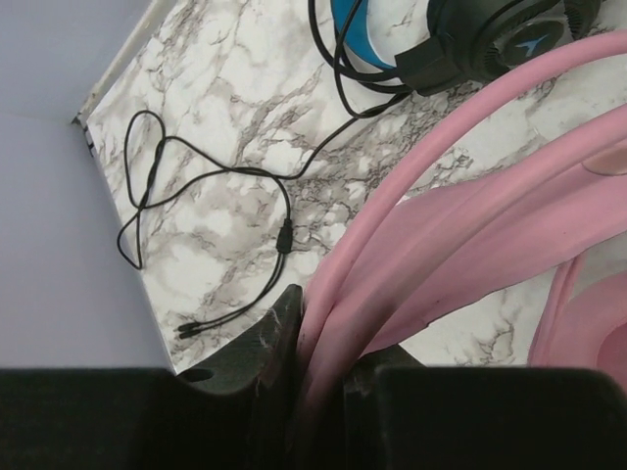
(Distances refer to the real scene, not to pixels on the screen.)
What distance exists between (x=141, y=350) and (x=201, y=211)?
213 mm

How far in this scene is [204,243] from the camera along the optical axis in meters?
0.50

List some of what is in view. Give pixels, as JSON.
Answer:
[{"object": "pink band", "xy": [531, 186]}]

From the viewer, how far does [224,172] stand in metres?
0.48

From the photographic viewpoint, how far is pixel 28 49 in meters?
0.54

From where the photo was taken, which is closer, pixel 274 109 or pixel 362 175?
pixel 362 175

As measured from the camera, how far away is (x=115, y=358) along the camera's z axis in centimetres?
54.0

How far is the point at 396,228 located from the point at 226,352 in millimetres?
49

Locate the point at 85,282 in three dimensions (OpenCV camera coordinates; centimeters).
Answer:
(-29.2, 6.1, 56.2)

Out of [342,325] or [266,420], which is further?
[342,325]

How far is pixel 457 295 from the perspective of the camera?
0.278 ft

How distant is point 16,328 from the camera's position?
48.3 centimetres

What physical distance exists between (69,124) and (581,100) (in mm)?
686

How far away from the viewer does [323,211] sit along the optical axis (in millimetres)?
404

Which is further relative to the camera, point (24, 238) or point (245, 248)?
point (24, 238)

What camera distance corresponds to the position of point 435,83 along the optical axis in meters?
0.30

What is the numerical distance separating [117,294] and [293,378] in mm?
553

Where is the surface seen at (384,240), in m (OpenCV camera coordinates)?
(0.018, 0.001, 0.103)
